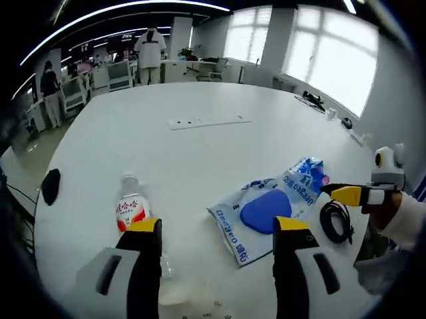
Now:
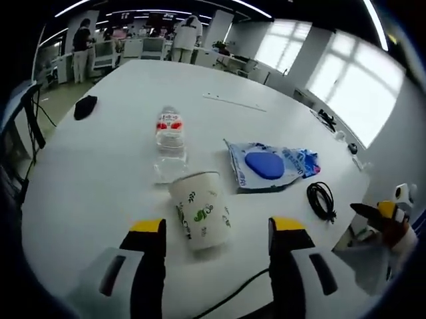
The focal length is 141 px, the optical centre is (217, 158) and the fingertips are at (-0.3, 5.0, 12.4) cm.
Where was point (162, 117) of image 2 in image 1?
[118, 207]
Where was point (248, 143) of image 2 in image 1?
[241, 190]
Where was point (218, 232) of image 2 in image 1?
out of view
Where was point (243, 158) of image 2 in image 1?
[238, 217]
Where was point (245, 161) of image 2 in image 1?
[241, 219]
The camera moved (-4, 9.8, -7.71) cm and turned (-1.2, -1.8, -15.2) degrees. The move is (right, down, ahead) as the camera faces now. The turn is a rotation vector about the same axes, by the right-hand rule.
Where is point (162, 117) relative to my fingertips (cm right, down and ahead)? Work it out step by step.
Same point in image 1: (118, 207)
Lens distortion: too large to triangulate
Depth by eye ≈ 22.6 cm
Right of the camera ≈ -9.7 cm
Down from the camera ≈ -7.2 cm
Offset = (right, down, depth) - fingertips = (-9.7, -7.2, 22.6) - (-0.3, 5.0, 12.4) = (-9.4, -12.2, 10.2) cm
Would closing now pinch that exact spot? no
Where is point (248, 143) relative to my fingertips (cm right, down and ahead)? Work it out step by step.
Same point in image 1: (241, 190)
Lens distortion: small
With the camera's turn undone = (241, 190) rotated by (1.2, 1.8, 15.2) degrees = (237, 193)
Parallax in y = 193 - 143 = 50 px
Pixels from centre = 193 - 158 = 35 px
Depth = (focal length · move down - pixels from centre · move ahead) / parallax = (141 · 9.8 - 35 · (-7.71)) / 50 = (1381.8 - (-269.85)) / 50 = 1651.65 / 50 = 33.0 cm
Right of the camera = (x - centre x) · depth / focal length = (248 - 217) · 33.0 / 141 = 7.3 cm
Down from the camera = (y - centre y) · depth / focal length = (143 - 158) · 33.0 / 141 = -3.5 cm
Offset = (right, down, depth) - fingertips = (7.3, -3.5, 33.0) - (-0.3, 5.0, 12.4) = (7.6, -8.5, 20.6) cm
Would closing now pinch that exact spot? no
